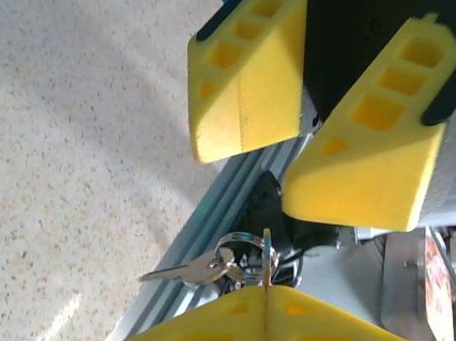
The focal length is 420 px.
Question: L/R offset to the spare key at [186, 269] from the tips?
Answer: left 8.1 cm

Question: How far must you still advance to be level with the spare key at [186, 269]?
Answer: 25.6 cm

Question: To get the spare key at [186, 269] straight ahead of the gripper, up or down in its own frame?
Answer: down

